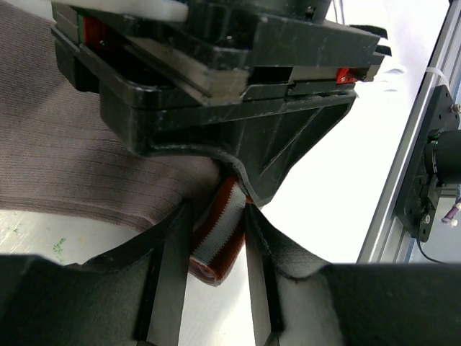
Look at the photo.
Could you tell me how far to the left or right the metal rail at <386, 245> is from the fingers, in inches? Right 6.5 inches
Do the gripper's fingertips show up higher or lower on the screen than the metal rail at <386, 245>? Higher
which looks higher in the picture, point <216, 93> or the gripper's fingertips Point <216, 93>
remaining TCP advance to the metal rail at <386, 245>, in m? 0.048 metres
